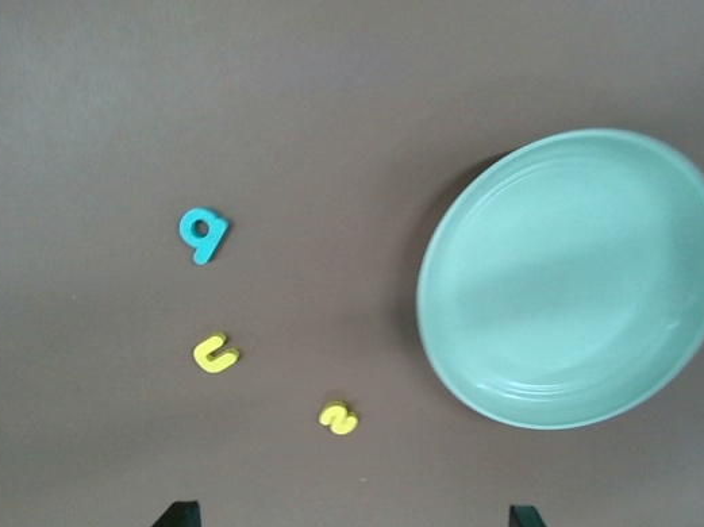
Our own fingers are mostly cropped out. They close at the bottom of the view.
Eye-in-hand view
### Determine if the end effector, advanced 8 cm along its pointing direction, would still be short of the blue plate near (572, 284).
Yes

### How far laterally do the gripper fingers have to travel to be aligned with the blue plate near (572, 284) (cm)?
Right 13.3 cm

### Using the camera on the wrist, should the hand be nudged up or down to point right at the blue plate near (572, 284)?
Up

